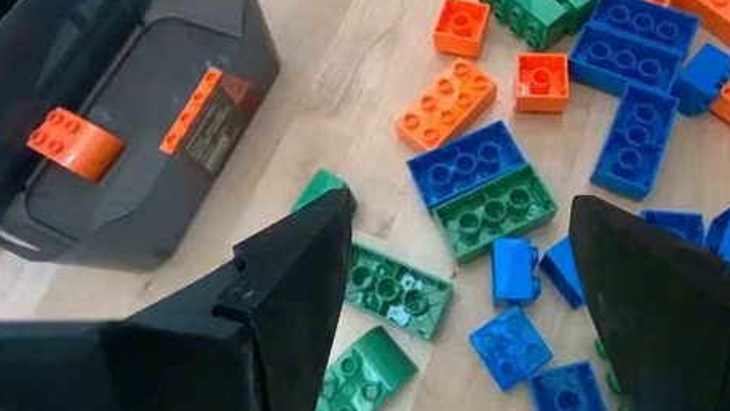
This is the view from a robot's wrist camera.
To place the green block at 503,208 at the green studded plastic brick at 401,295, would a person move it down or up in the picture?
down

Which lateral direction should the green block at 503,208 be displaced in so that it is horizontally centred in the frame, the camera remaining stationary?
left

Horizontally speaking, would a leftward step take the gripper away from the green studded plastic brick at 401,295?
no

